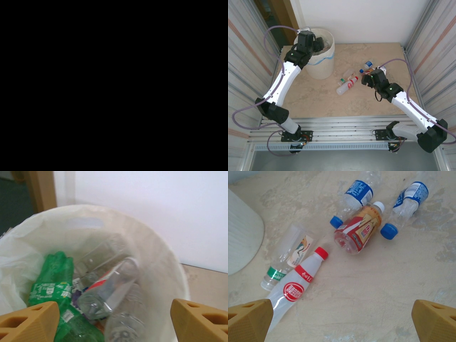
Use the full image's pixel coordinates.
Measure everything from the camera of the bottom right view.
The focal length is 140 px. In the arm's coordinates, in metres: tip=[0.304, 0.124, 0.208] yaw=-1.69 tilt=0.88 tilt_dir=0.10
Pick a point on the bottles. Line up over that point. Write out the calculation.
Bottles: at (359, 230)
Going straight down, the gripper lands at: (369, 310)
Gap right in the image ~ -0.002 m
Gap up in the image ~ 0.139 m
Image right, in the arm's axes = (cos(yaw), sin(yaw)) = (cos(-1.69), sin(-1.69)) = (-0.119, -0.993)
Image up, in the arm's axes = (-sin(yaw), cos(yaw)) = (0.993, -0.119)
Move = gap right * image right + gap up * image up = -0.002 * (-0.119, -0.993) + 0.139 * (0.993, -0.119) = (0.138, -0.015) m
New position = tip + move = (0.304, 0.124) + (0.138, -0.015) = (0.442, 0.109) m
Distance to move = sqrt(0.138**2 + (-0.015)**2) = 0.139 m
Lined up already (within 0.02 m)? 0.139 >= 0.02, so no
